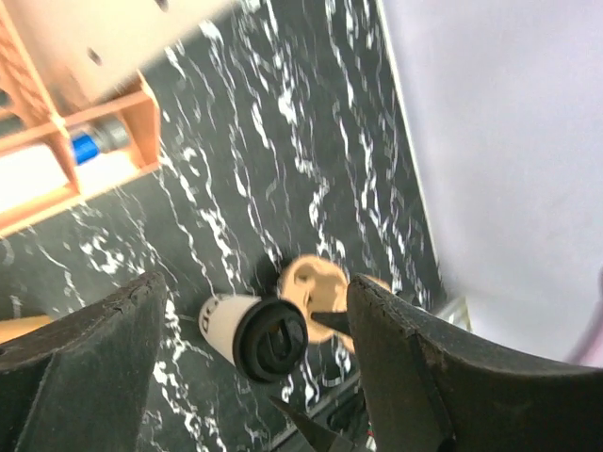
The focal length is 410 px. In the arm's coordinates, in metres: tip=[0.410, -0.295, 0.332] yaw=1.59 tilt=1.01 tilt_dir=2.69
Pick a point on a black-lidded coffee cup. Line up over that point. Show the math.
Black-lidded coffee cup: at (252, 329)
Where the gripper would land: (75, 241)
Gap right in the image ~ 0.132 m
Gap up in the image ~ -0.082 m
Image right, in the arm's axes = (cos(yaw), sin(yaw)) = (cos(1.59), sin(1.59)) = (-0.019, 1.000)
Image up, in the arm's axes = (-sin(yaw), cos(yaw)) = (-1.000, -0.019)
Move = gap right * image right + gap up * image up = 0.132 * (-0.019, 1.000) + (-0.082) * (-1.000, -0.019) = (0.079, 0.134) m
Goal = tip + move = (0.410, -0.295) + (0.079, 0.134) = (0.489, -0.161) m
Distance to move = sqrt(0.079**2 + 0.134**2) = 0.156 m
Lined up before the move (within 0.02 m)? 0.156 >= 0.02, so no
